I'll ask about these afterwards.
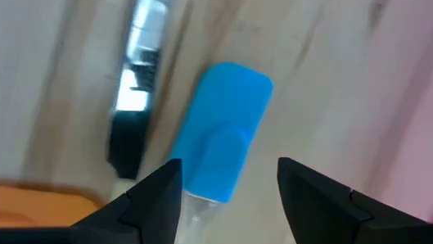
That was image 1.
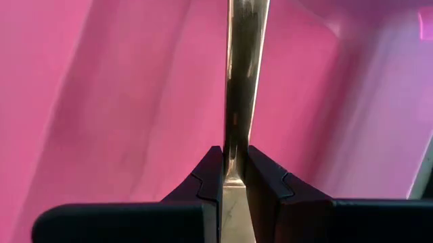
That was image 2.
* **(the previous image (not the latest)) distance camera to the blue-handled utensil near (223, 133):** 11.7 cm
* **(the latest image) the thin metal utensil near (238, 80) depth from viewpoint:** 7.8 cm
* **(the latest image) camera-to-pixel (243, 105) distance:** 8.2 cm
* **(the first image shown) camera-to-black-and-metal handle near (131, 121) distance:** 11.1 cm
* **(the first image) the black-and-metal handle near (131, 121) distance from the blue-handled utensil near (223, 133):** 4.0 cm
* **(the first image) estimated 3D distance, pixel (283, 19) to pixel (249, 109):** 4.3 cm
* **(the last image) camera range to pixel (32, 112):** 10.7 cm
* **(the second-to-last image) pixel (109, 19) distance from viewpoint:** 10.4 cm
